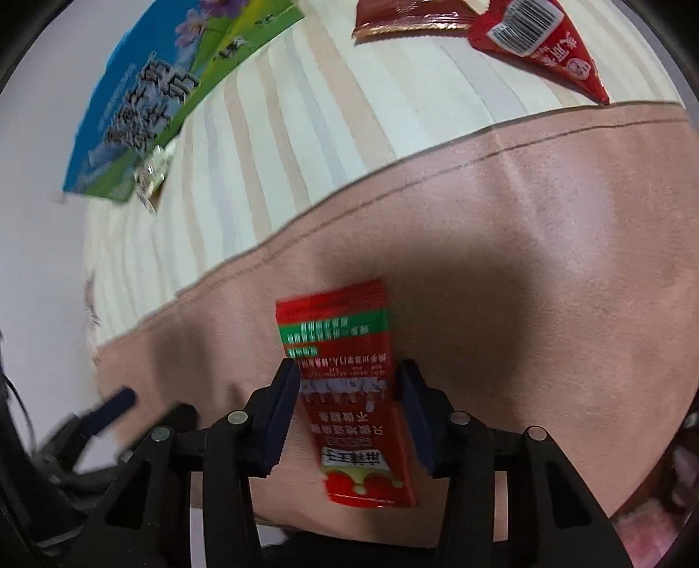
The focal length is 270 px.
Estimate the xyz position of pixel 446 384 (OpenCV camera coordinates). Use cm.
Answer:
(5.0, 4.3, 12.5)

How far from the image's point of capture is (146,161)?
0.798ft

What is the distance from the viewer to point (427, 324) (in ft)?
0.412

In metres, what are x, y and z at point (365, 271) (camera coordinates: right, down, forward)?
(0.010, -0.014, 0.135)

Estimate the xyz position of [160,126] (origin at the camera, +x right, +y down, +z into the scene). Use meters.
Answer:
(-0.216, -0.201, 0.206)

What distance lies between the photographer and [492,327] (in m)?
0.113

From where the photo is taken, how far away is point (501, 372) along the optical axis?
4.43 inches

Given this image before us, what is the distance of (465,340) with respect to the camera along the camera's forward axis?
0.390 ft

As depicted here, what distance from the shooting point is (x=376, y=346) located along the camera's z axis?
12.5cm

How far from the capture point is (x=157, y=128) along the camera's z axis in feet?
0.674

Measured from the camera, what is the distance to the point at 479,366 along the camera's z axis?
0.385ft

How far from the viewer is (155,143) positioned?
22.6cm
